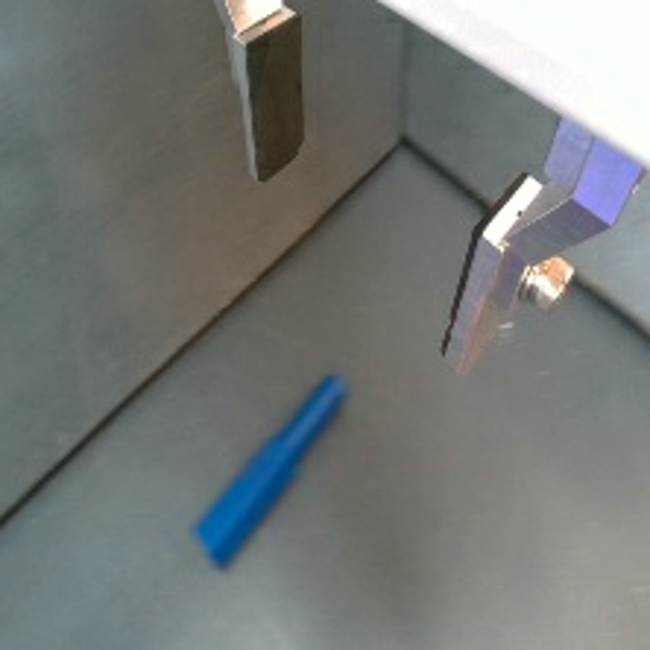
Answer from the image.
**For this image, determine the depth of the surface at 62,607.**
About 23.1 cm

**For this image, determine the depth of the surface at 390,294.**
About 31.6 cm

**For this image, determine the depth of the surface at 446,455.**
About 26.5 cm

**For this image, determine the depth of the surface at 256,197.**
About 31.1 cm

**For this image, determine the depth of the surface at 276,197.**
About 31.9 cm

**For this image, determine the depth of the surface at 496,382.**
About 28.6 cm

